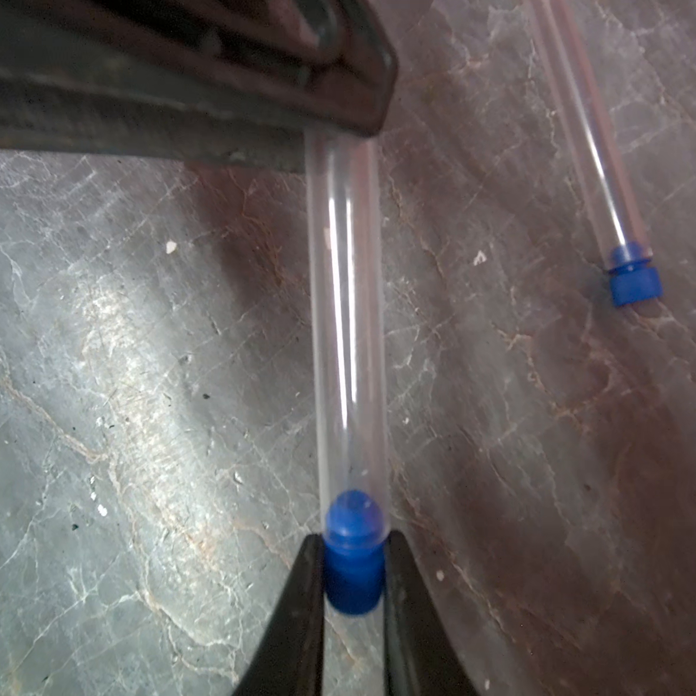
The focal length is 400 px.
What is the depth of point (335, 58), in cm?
6.8
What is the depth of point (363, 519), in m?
0.09
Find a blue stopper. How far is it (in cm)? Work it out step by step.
Pixel: (355, 520)
Edge pixels: (325, 552), (383, 552)
Span in the image = 383 - 325 = 58 px
True span ≈ 1.3 cm
Depth = focal length · true span / span in the image = 400 · 1.3 / 58 = 9.0 cm
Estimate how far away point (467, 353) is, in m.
0.16
